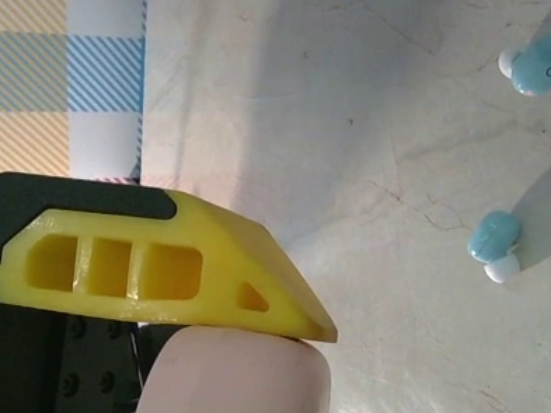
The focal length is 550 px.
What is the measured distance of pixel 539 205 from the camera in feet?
0.693

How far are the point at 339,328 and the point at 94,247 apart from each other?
24.3 centimetres

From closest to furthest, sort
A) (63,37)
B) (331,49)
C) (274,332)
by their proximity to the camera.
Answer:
1. (274,332)
2. (331,49)
3. (63,37)

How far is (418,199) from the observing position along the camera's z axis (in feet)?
0.867

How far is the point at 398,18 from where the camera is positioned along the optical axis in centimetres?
27.1

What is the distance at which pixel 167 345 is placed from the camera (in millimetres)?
90

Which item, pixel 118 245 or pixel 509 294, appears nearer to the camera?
pixel 118 245

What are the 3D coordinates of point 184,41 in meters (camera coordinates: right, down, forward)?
(-0.083, -0.149, 0.509)

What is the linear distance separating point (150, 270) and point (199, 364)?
0.023 metres

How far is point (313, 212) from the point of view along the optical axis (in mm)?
341

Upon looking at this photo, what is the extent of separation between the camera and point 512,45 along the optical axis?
0.219 m

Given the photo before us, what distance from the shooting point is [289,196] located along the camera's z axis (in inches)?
14.38

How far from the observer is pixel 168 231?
9.9 centimetres

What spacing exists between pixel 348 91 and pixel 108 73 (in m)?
0.436

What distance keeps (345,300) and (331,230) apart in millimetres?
41

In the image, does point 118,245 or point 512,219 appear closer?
point 118,245

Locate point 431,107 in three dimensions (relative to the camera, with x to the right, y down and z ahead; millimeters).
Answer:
(68, -44, 255)

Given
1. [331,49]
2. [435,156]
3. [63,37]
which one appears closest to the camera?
[435,156]

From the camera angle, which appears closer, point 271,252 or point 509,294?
point 271,252

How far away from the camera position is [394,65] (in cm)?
27.4

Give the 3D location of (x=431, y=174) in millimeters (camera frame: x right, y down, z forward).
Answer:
(69, -14, 257)

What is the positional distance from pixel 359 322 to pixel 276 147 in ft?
0.436
